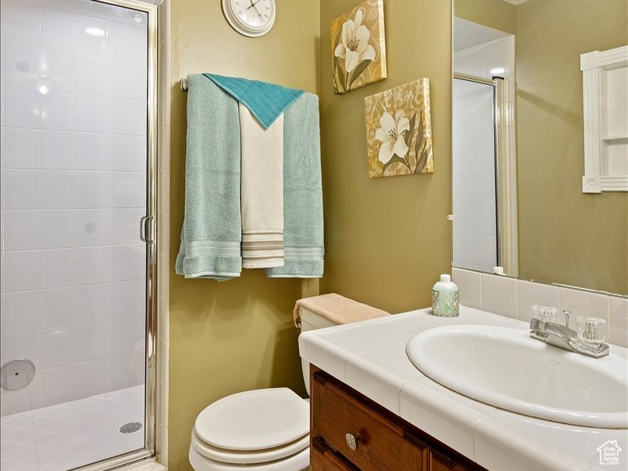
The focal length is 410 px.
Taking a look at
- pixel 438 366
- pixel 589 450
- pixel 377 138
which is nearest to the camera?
pixel 589 450

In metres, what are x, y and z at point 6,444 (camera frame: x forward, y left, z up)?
(1.40, 1.05, -0.71)

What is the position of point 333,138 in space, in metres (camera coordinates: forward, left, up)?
(1.83, -0.09, 0.43)

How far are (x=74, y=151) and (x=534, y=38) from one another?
150 centimetres

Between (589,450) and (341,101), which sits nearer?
(589,450)

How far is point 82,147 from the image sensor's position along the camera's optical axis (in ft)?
4.92

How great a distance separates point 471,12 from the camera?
3.97 ft

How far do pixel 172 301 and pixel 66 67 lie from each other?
35.7 inches

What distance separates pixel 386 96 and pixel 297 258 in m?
0.72

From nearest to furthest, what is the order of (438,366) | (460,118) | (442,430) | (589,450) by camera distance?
(589,450), (442,430), (438,366), (460,118)

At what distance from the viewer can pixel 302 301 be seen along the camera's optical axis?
5.42 feet

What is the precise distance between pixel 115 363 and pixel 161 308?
0.92 feet

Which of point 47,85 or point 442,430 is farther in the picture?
point 47,85

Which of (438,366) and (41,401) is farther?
(41,401)

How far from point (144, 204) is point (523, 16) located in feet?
4.58

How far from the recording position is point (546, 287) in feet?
3.36

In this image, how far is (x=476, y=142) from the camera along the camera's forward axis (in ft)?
3.92

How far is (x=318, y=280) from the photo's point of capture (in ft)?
6.39

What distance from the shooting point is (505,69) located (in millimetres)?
1105

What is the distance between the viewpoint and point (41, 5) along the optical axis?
140 centimetres

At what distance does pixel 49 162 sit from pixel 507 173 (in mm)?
1489

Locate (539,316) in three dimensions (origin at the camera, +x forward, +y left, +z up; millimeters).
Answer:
(961, -527, -190)

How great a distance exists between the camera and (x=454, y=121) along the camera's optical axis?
126 centimetres
